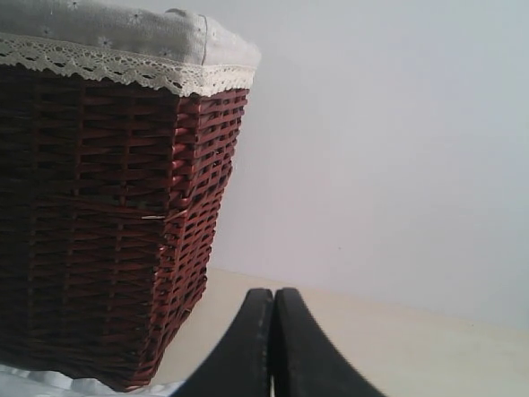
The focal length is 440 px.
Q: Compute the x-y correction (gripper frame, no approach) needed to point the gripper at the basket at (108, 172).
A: Move the gripper 13.5 cm to the left and 4.0 cm down.
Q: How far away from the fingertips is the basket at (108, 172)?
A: About 29.6 cm from the basket.
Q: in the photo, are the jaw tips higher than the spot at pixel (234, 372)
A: Yes.
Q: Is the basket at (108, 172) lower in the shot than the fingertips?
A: No.
